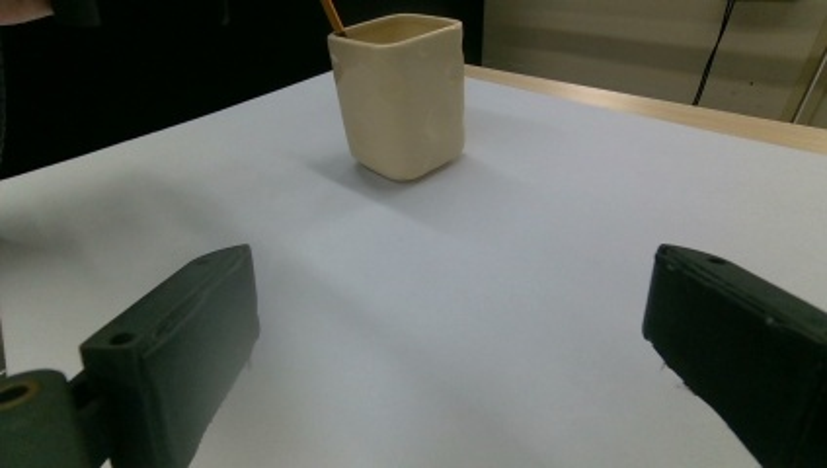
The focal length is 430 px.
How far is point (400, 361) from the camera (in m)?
0.211
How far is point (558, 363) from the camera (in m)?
0.201
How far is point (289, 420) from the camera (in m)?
0.192
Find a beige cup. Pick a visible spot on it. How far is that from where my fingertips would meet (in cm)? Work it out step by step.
Where the fingertips would meet: at (446, 257), depth ≈ 11.2 cm
Beige cup: at (396, 61), depth ≈ 28.2 cm
Ahead = object depth - fingertip depth = 28.2 - 11.2 = 17.0 cm
Right of the fingertips ≈ -1.9 cm
Down from the fingertips ≈ -12.1 cm
Straight-line distance = sqrt(ahead^2 + right^2 + down^2) = sqrt(17.0^2 + (-1.9)^2 + (-12.1)^2) = 21.0 cm
